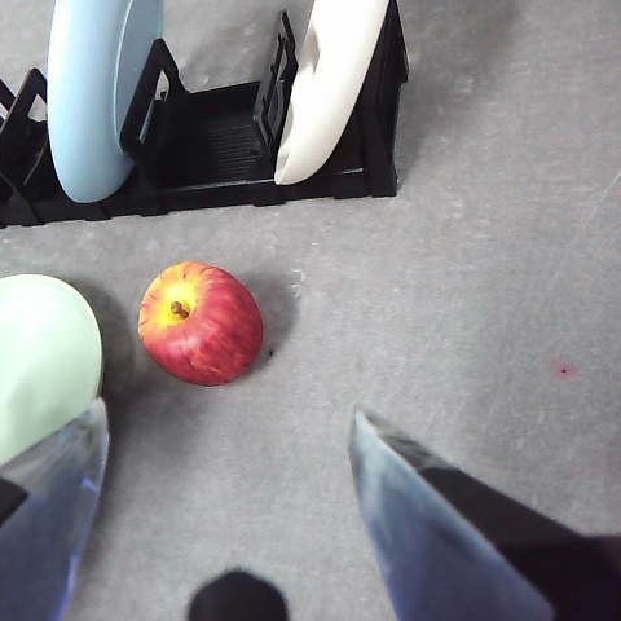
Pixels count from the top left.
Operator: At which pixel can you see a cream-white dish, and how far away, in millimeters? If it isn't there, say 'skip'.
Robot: column 335, row 78, 285mm
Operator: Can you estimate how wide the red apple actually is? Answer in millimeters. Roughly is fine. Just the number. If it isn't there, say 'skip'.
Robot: 76
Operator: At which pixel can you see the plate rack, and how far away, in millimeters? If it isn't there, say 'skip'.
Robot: column 207, row 144, 472mm
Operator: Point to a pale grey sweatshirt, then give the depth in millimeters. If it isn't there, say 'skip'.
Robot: skip
